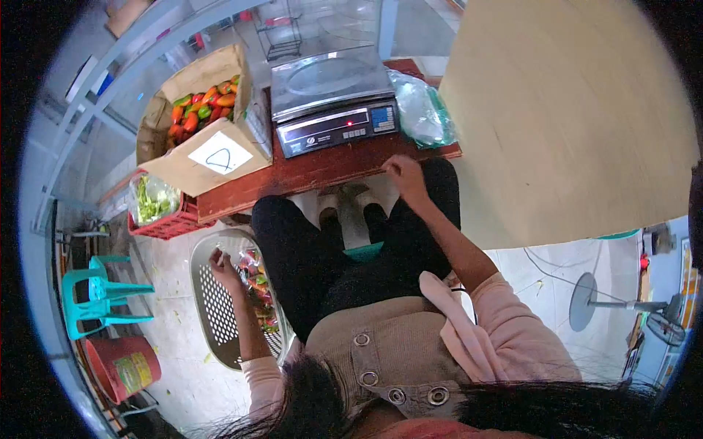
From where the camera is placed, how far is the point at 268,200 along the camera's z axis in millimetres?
589

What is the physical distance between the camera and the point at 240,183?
601 millimetres

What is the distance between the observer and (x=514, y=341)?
0.18 meters

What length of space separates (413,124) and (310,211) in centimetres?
57.4

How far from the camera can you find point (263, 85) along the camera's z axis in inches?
20.94

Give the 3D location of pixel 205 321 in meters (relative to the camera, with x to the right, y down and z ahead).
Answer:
(-0.519, 0.353, 0.552)

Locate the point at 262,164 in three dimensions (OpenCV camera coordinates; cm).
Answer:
(-28.4, -14.7, 59.3)

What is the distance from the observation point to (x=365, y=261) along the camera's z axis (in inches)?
20.47

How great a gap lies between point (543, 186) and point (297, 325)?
0.65 meters

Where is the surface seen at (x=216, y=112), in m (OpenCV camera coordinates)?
(-0.430, -0.305, 0.514)

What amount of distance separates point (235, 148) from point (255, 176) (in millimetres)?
149

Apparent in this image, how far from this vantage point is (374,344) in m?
0.24

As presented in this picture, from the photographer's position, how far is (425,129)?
617 millimetres

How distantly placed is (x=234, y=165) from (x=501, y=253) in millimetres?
1215

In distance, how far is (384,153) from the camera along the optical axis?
0.63 m

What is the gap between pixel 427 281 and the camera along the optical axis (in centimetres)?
38.3
